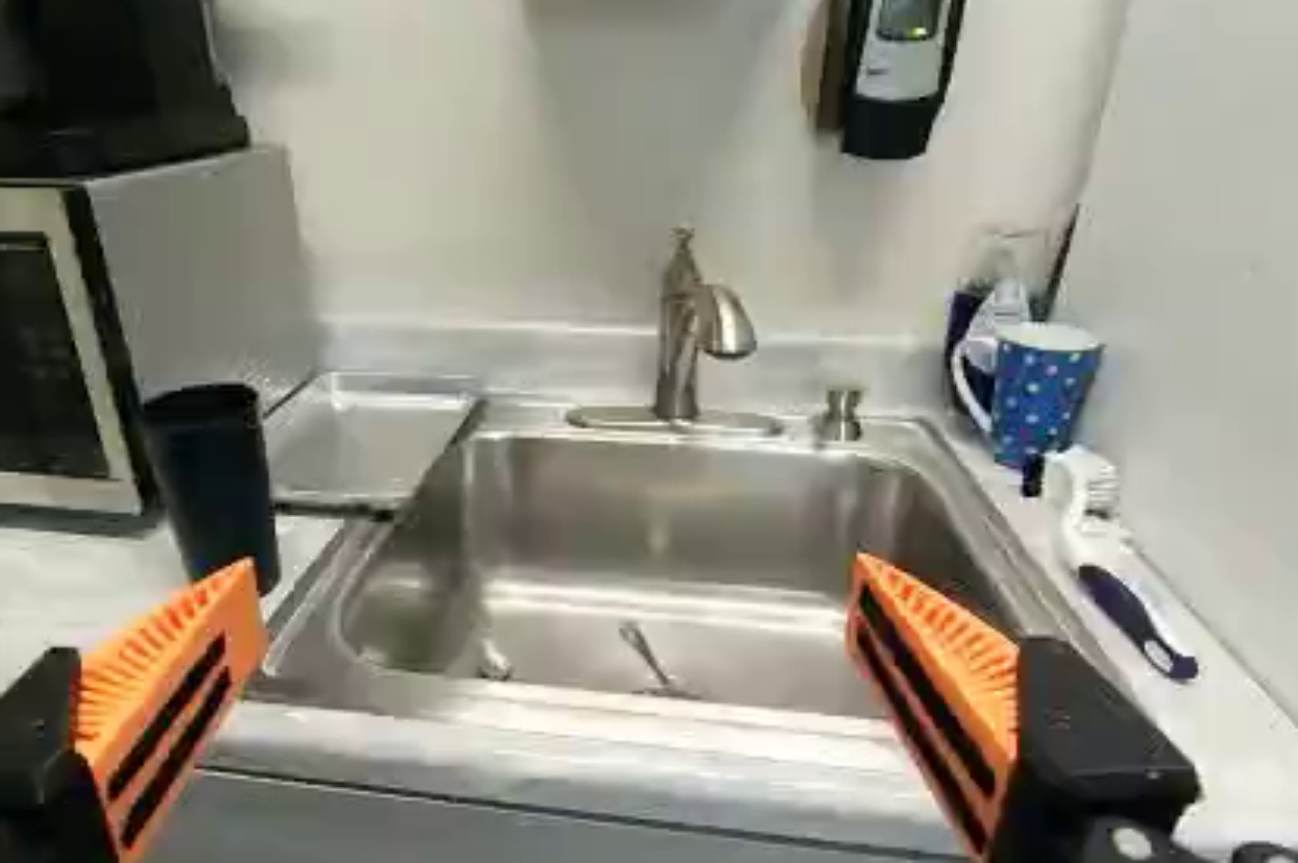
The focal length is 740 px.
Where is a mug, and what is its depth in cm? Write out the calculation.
Pixel: (1052, 361)
Edges: (998, 459), (1046, 324)
Span in pixels = √((1046 − 998)² + (459 − 324)²) = 143 px
Physical span ≈ 14.7 cm
Distance = focal length × physical span / span in pixels = 740 × 14.7 / 143 = 76.1 cm
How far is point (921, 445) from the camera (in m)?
0.842
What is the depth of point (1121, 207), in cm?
70.1
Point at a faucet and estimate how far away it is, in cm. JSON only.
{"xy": [702, 317], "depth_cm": 67.7}
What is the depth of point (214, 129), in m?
0.785
